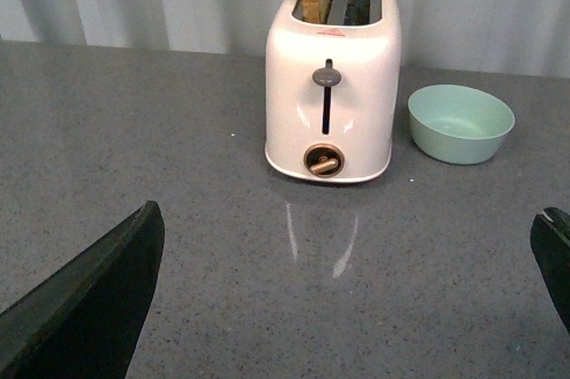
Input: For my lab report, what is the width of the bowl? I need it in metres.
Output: 0.115 metres
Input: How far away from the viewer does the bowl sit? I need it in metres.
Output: 0.589 metres
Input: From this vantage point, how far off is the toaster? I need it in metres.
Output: 0.390 metres
